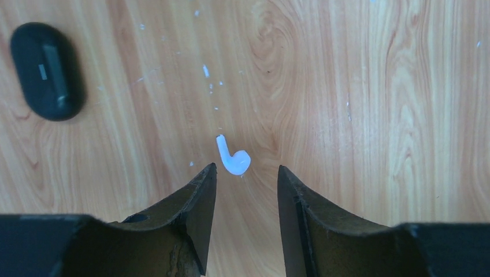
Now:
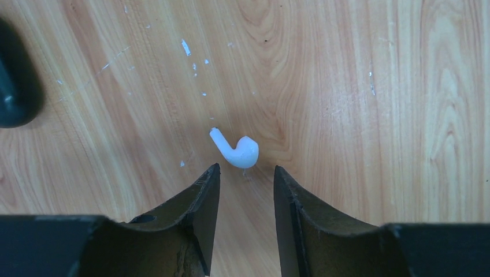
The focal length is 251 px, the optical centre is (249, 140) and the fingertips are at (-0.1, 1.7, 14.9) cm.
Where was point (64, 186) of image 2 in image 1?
[88, 175]
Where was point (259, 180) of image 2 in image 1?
[254, 183]
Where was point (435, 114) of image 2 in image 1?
[397, 139]
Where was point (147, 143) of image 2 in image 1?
[164, 144]
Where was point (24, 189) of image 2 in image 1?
[53, 175]
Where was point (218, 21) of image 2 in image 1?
[233, 53]
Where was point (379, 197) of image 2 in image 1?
[352, 205]
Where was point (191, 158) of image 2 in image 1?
[199, 159]
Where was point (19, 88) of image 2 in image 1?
[70, 90]
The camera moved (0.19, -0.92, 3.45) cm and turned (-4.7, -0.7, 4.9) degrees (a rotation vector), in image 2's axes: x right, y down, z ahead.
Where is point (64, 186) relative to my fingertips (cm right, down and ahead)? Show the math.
In image 1: (88, 175)
Lens distortion: small
Without the rotation = (88, 175) rotated by (4.7, 0.7, -4.9) degrees = (97, 167)
Disparity in x = 97 − 64 = 33 px
Pixels from centre = 97 − 249 = -152 px
Depth = (focal length × move right − pixels from centre × move ahead) / disparity = (251 × 0.19 − (-152) × 3.45) / 33 = (47.69 − (-524.4)) / 33 = 572.09 / 33 = 17.3 cm
Right of the camera ≈ -13.0 cm
Down from the camera ≈ 3.2 cm
From the fingertips = (right, down, depth) − fingertips = (-13.0, 3.2, 17.3) − (-0.1, 1.7, 14.9) = (-12.9, 1.5, 2.4) cm
Between the fingers? no
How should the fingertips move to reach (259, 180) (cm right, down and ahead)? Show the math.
In image 1: (254, 183)
Lens distortion: small
Without the rotation = (254, 183) rotated by (4.7, 0.7, -4.9) degrees = (260, 161)
Disparity in y = 161 − 180 = -19 px
Pixels from centre = 161 − 140 = 21 px
Depth = (focal length × move down − pixels from centre × move ahead) / disparity = (251 × (-0.92) − 21 × 3.45) / (-19) = (-230.92 − 72.45) / (-19) = -303.37 / (-19) = 16.0 cm
Right of the camera = (x − centre x) × depth / focal length = (259 − 249) × 16.0 / 251 = 0.6 cm
Down from the camera = (y − centre y) × depth / focal length = (180 − 140) × 16.0 / 251 = 2.5 cm
From the fingertips = (right, down, depth) − fingertips = (0.6, 2.5, 16.0) − (-0.1, 1.7, 14.9) = (0.7, 0.8, 1.1) cm
Between the fingers? maybe
